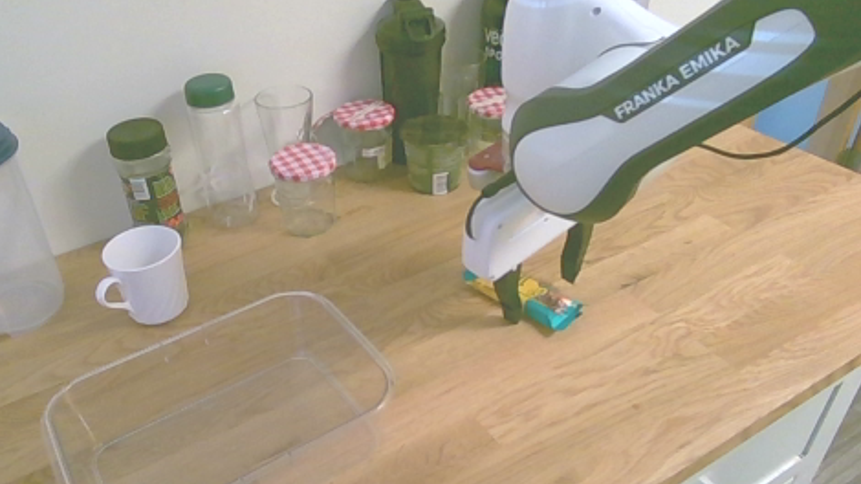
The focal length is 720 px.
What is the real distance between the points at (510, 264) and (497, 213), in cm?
6.6
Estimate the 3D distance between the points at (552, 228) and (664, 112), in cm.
27.3
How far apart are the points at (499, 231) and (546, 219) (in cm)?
6.7
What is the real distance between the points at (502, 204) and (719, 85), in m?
0.256
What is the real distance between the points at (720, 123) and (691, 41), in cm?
4.9
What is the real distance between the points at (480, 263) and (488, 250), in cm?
1.8
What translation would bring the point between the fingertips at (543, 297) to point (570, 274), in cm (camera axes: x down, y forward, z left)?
-2.6, 0.6, -3.2
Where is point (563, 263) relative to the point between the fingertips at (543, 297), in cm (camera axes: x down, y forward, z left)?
-3.8, 0.7, -2.4
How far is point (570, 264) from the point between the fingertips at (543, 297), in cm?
4.6
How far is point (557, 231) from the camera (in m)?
0.691
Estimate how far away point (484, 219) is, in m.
0.627
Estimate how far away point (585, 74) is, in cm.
49.7
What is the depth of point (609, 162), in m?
0.452
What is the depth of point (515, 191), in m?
0.640
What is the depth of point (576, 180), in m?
0.470
